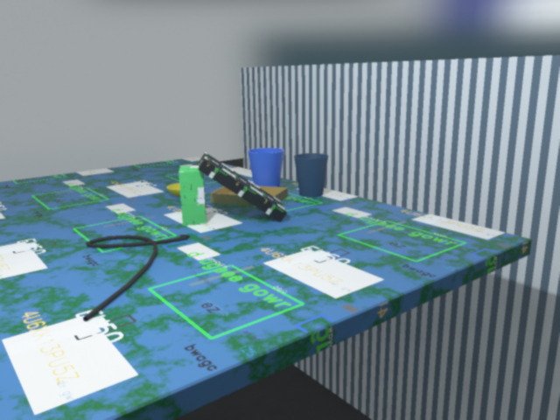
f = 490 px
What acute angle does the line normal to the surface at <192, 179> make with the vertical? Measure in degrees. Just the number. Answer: 90
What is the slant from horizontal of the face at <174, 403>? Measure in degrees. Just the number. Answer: 90
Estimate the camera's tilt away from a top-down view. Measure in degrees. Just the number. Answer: 75
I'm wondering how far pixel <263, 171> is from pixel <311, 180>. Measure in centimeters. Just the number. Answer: 12.0
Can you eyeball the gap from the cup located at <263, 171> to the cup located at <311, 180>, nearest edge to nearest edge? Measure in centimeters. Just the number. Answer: 3.5
